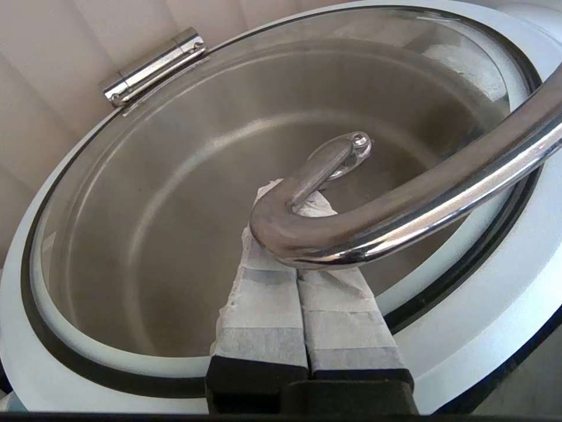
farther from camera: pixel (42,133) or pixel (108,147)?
pixel (42,133)
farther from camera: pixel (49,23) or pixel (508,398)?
pixel (49,23)
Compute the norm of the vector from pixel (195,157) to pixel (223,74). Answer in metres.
around 0.084 metres
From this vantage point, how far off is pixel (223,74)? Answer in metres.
around 0.361 metres
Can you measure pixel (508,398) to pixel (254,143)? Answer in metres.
around 0.286 metres
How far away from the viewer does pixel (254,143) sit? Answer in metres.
around 0.376 metres
